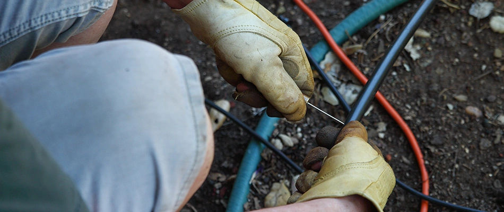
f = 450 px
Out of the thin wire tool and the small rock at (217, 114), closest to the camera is the thin wire tool.
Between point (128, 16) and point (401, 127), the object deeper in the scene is point (128, 16).
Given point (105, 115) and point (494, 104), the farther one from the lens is point (494, 104).
